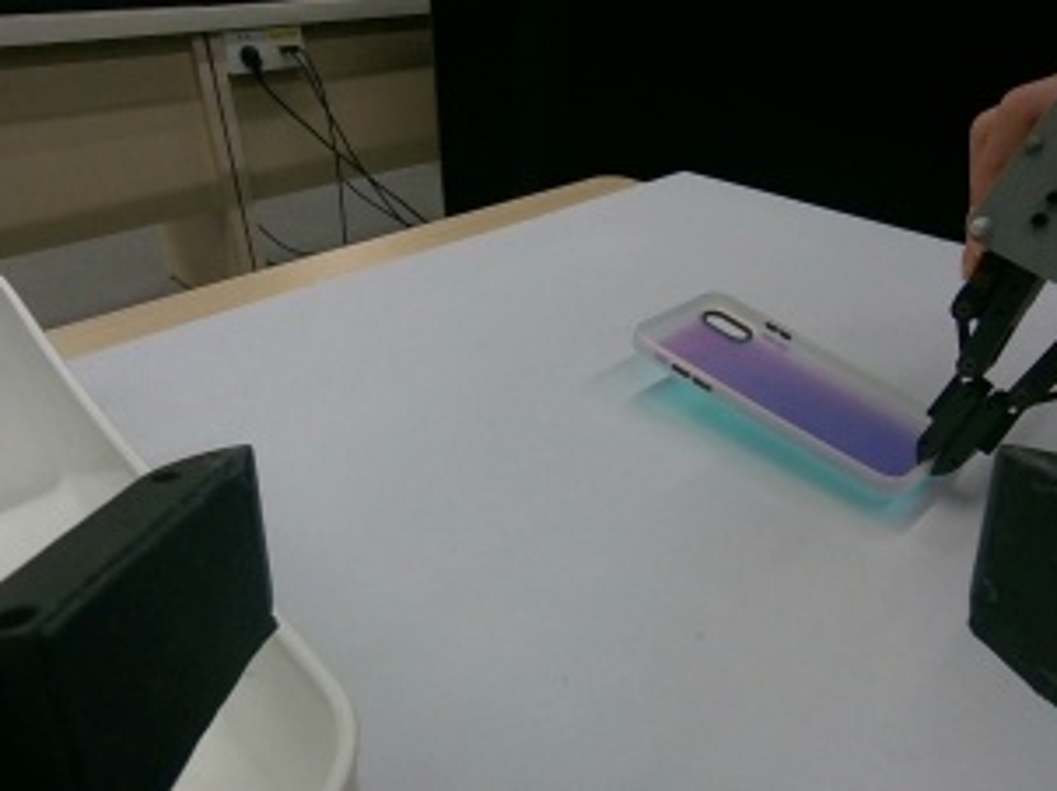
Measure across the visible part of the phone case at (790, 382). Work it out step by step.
Physical span: about 13.9 cm
Endpoints: (662, 311), (915, 453)
Span in pixels = sqrt((915 - 662)^2 + (453 - 311)^2) = 290 px
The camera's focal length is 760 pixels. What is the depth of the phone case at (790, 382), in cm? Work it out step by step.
Depth = focal length * physical span / span in pixels = 760 * 13.9 / 290 = 36.4 cm
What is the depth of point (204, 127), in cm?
150.6
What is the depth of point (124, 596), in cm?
6.5
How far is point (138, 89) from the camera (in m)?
1.395
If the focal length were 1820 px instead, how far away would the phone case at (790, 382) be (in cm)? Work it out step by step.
Depth = focal length * physical span / span in pixels = 1820 * 13.9 / 290 = 87.2 cm
